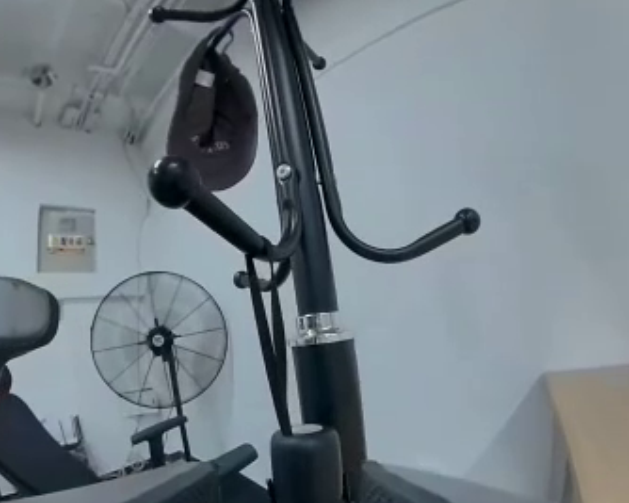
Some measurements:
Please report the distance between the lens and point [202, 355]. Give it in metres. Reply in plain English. Point [202, 355] lies at roughly 1.509 metres from the camera.
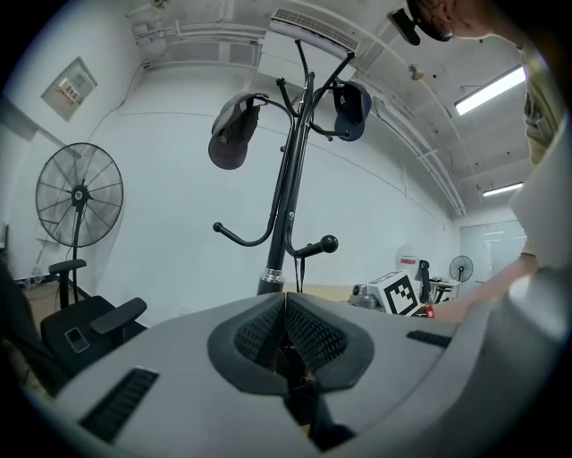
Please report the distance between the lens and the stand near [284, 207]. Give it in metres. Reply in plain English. The stand near [284, 207] lies at roughly 0.265 metres from the camera.
